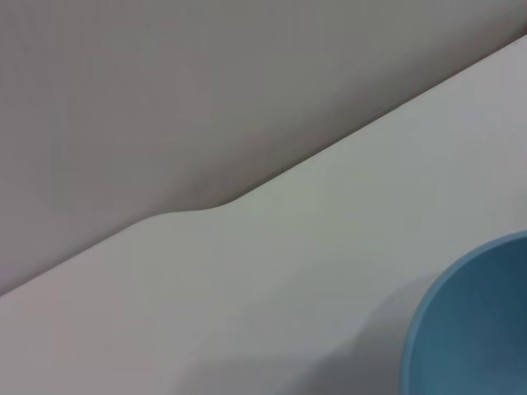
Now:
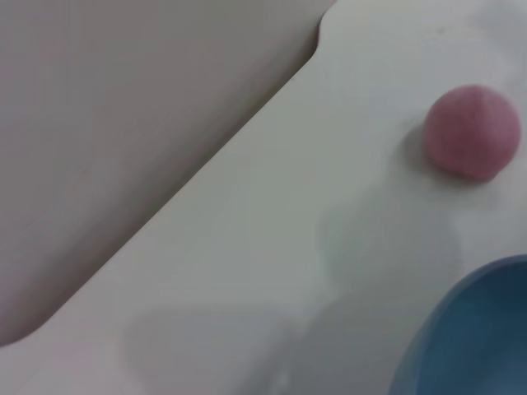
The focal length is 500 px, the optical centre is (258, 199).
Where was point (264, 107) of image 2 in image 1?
[482, 61]
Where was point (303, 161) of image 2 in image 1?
[524, 113]
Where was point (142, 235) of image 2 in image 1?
[338, 149]
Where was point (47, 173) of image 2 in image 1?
[280, 47]
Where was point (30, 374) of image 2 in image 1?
[212, 240]
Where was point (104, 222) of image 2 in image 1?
[301, 132]
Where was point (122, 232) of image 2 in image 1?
[310, 152]
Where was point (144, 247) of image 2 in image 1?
[338, 158]
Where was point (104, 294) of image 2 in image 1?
[294, 190]
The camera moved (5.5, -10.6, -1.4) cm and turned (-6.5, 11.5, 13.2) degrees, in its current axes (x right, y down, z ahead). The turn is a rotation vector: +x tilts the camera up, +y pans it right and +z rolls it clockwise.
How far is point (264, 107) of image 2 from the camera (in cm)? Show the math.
In image 1: (482, 61)
Lens distortion: small
With the camera's turn undone = (482, 61) rotated by (6.5, -11.5, -13.2) degrees = (335, -28)
Disparity in y = -28 - 107 = -135 px
Pixels from centre = -28 - 199 = -227 px
Depth = (focal length * move down - pixels from centre * move ahead) / disparity = (500 * (-10.6) - (-227) * (-1.4)) / (-135) = (-5300 - 317.8) / (-135) = -5617.8 / (-135) = 41.6 cm
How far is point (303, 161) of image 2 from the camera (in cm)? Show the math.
In image 1: (524, 113)
Lens distortion: small
With the camera's turn undone = (524, 113) rotated by (6.5, -11.5, -13.2) degrees = (382, 17)
Disparity in y = 17 - 161 = -144 px
Pixels from centre = 17 - 199 = -182 px
Depth = (focal length * move down - pixels from centre * move ahead) / disparity = (500 * (-10.6) - (-182) * (-1.4)) / (-144) = (-5300 - 254.8) / (-144) = -5554.8 / (-144) = 38.6 cm
